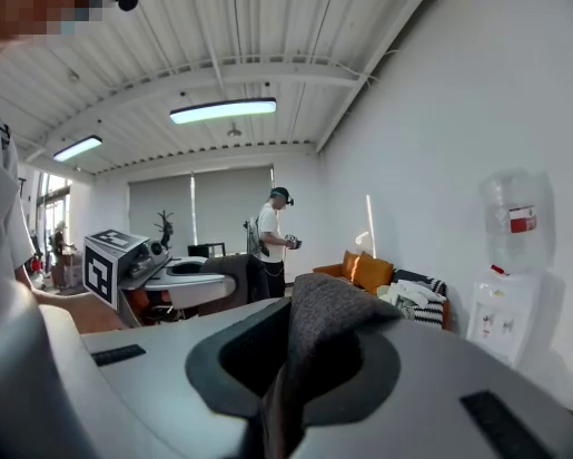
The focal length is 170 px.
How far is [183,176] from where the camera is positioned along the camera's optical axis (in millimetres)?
3101

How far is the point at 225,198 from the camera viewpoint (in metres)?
3.202

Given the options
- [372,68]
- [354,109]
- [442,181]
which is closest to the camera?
[442,181]

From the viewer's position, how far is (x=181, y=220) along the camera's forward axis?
3.101 meters

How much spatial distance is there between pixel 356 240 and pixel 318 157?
1.901 m

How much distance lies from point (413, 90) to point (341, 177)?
5.517 feet

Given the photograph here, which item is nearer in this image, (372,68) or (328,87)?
(372,68)

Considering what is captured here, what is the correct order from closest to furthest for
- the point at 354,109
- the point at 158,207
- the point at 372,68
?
1. the point at 372,68
2. the point at 354,109
3. the point at 158,207

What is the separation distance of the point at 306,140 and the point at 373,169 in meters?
1.802

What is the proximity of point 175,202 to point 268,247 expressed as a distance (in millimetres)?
2579

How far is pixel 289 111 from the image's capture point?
2.074 meters

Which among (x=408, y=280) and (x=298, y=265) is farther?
(x=298, y=265)

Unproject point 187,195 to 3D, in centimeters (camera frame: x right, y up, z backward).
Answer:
(-201.9, 65.6, -311.4)

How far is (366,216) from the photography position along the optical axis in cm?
196.3

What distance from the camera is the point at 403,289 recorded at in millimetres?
1031

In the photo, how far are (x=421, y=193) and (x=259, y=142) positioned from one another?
110.06 inches

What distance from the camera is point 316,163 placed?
3.189 m

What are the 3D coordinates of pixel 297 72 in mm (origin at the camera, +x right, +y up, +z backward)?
(84, 1500, -1222)

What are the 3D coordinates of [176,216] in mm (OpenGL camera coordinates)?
(-2234, 225, -3087)

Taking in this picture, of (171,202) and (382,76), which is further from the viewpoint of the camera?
(171,202)

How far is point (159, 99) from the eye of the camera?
139.7 cm

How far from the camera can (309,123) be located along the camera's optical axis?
7.846 ft

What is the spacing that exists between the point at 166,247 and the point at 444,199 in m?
3.863
